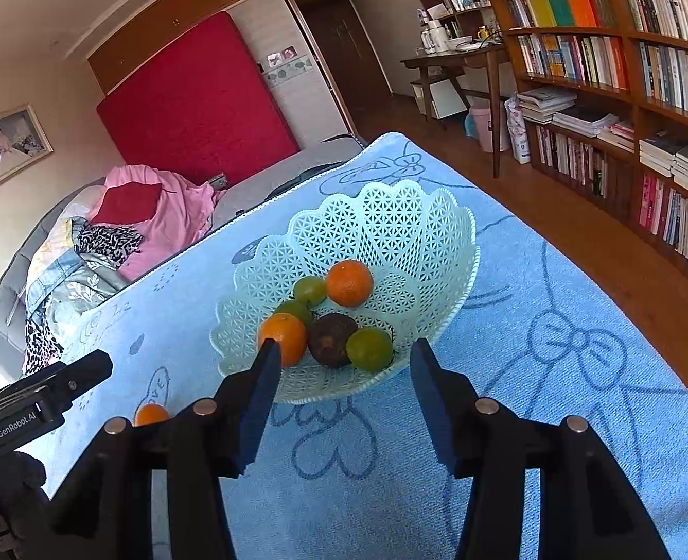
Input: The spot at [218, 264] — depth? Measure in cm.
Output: 44.9cm
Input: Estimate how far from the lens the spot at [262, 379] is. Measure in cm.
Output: 9.8cm
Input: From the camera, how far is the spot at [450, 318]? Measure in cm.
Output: 15.3cm
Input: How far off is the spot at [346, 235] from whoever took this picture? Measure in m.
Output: 0.315m
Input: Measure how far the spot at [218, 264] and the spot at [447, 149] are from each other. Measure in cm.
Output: 220.5cm
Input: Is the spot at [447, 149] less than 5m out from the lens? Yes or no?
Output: Yes
